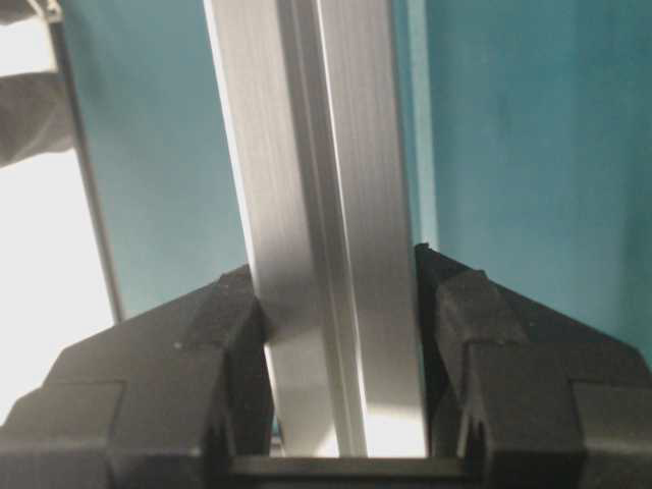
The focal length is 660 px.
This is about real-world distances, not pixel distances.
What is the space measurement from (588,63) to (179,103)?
0.309 m

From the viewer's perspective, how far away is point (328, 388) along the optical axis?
4.98 inches

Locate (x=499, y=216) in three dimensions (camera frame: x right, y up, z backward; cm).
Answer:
(13.7, 2.9, -51.1)

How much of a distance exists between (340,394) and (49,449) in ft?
0.214

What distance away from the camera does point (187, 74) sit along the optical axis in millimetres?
523

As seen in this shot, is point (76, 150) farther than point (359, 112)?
Yes

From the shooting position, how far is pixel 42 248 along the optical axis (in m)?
0.595

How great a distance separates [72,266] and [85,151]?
0.352 ft

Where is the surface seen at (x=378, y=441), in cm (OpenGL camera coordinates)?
(1.1, -3.7, -13.1)

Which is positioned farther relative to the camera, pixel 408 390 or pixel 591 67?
pixel 591 67

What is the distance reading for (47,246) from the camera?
1.948ft

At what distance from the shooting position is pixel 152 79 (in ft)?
1.738

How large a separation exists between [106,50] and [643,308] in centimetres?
46.8

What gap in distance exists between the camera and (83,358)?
9.2 centimetres

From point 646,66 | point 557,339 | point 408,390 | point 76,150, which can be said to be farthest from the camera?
point 76,150

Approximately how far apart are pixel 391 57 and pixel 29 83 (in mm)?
505

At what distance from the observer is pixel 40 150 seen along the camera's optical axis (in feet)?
1.827

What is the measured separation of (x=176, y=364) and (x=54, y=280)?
1.837ft

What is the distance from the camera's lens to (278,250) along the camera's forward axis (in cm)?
11.8

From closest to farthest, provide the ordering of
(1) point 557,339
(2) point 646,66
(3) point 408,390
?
(1) point 557,339 → (3) point 408,390 → (2) point 646,66

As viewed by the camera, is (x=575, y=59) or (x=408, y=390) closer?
(x=408, y=390)

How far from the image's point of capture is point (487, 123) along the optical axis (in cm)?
49.2

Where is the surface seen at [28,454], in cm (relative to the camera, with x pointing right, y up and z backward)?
(-3.3, -2.3, -7.4)
